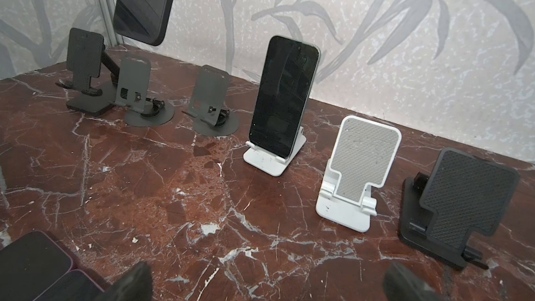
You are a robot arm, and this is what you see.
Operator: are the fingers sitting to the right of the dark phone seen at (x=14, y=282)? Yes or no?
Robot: yes
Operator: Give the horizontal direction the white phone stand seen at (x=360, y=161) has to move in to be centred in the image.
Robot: left
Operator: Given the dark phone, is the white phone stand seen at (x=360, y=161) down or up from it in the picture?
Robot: up
